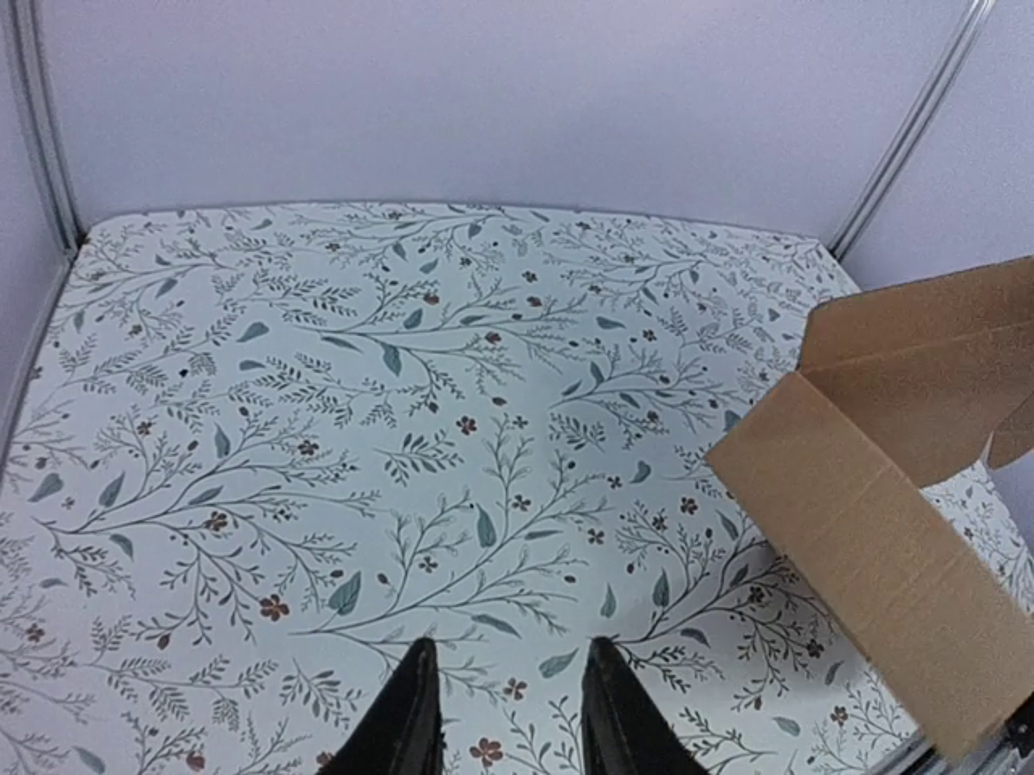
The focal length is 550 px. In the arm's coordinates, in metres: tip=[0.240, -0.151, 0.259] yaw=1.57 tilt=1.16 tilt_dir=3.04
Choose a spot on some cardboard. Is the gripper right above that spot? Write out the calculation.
Cardboard: at (913, 372)
Going straight down, the gripper lands at: (411, 736)
Error right in the picture ~ 0.235 m
Error up in the picture ~ 0.149 m
Picture right, in the arm's axes = (cos(yaw), sin(yaw)) = (cos(1.57), sin(1.57)) = (0.001, 1.000)
Picture up, in the arm's axes = (-sin(yaw), cos(yaw)) = (-1.000, 0.001)
Move = error right * picture right + error up * picture up = 0.235 * (0.001, 1.000) + 0.149 * (-1.000, 0.001) = (-0.149, 0.235) m
Target = tip + move = (0.240, -0.151) + (-0.149, 0.235) = (0.091, 0.084) m
Distance to move = sqrt((-0.149)**2 + 0.235**2) = 0.278 m
Lined up (within 0.02 m)? 0.278 >= 0.02, so no
